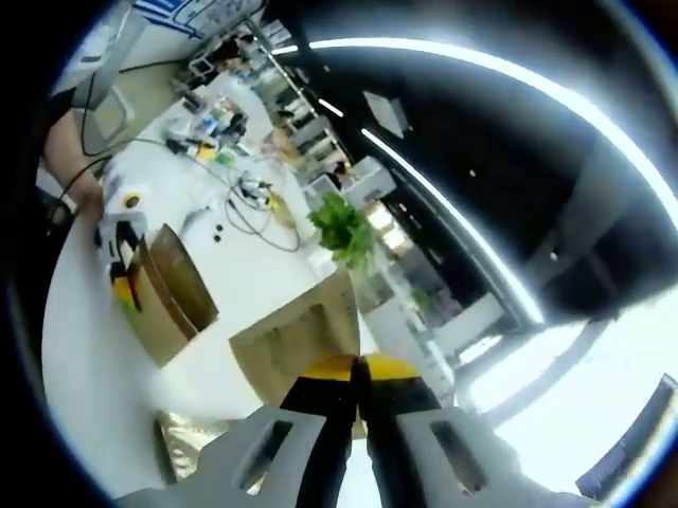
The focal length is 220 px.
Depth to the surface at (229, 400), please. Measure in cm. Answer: Roughly 26.4 cm
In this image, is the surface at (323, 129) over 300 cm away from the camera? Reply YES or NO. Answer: YES
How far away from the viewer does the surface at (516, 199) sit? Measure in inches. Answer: Roughly 91.5 in
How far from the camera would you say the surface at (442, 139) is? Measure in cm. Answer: Roughly 298.0 cm
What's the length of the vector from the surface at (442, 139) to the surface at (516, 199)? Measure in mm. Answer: Roughly 1465 mm
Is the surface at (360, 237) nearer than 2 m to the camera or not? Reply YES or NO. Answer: YES
